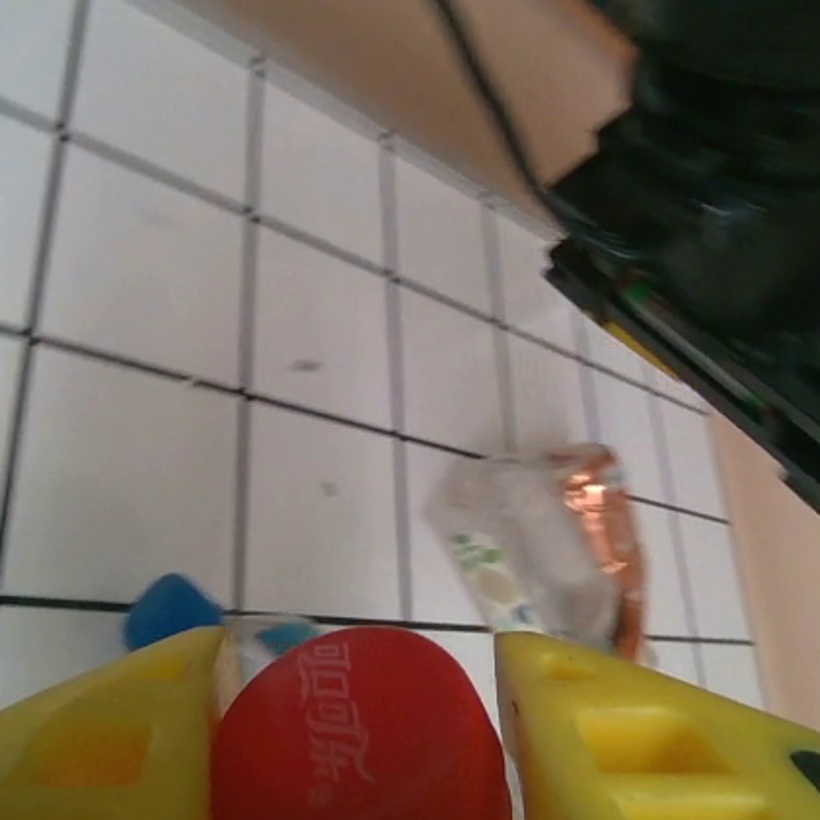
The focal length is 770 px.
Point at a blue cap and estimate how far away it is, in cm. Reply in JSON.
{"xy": [174, 608], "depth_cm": 26.9}
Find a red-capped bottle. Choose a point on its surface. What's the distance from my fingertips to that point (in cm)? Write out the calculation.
Where the fingertips would meet: pixel (365, 673), depth ≈ 9.3 cm
Red-capped bottle: pixel (359, 743), depth ≈ 6.9 cm
Ahead = object depth - fingertip depth = 6.9 - 9.3 = -2.4 cm
Right of the fingertips ≈ -0.1 cm
Down from the fingertips ≈ -0.3 cm
Distance = √(ahead² + right² + down²) = √((-2.4)² + (-0.1)² + (-0.3)²) = 2.4 cm
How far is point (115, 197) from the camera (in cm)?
34.5
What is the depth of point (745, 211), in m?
0.117
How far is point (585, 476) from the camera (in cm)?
42.9
